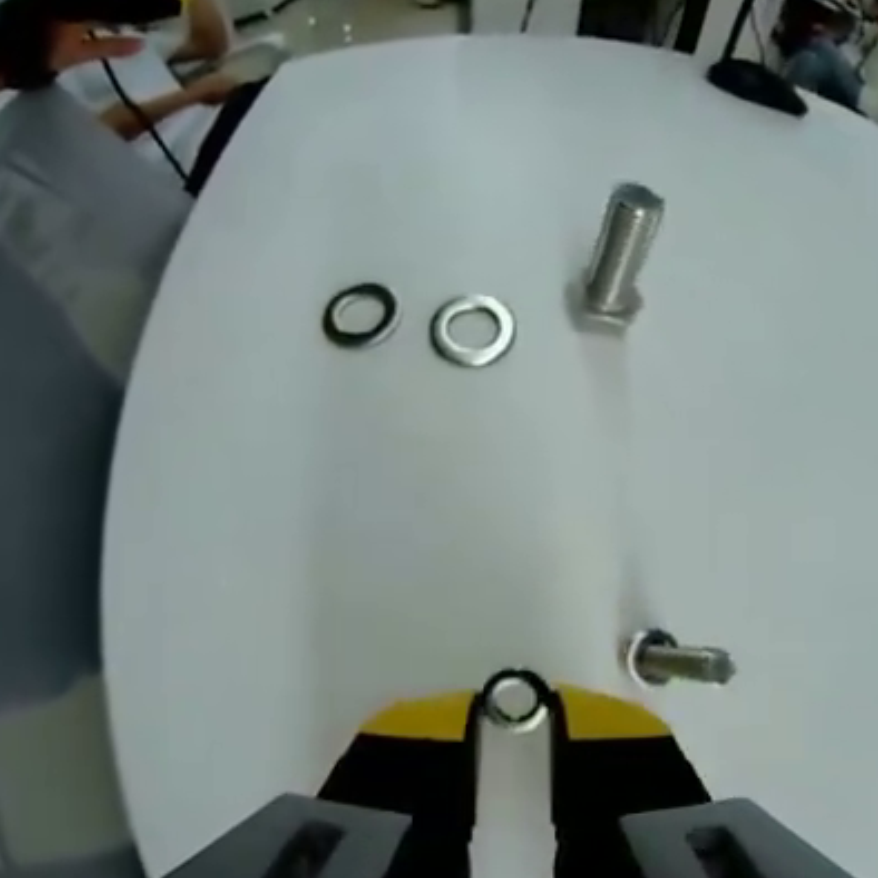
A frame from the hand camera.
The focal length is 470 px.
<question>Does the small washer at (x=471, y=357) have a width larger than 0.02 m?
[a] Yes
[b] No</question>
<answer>[a]</answer>
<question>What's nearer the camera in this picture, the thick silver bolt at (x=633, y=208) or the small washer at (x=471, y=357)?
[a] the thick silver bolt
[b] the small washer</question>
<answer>[a]</answer>
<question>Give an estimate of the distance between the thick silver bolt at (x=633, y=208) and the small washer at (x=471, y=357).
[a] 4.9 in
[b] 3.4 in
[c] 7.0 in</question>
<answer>[b]</answer>
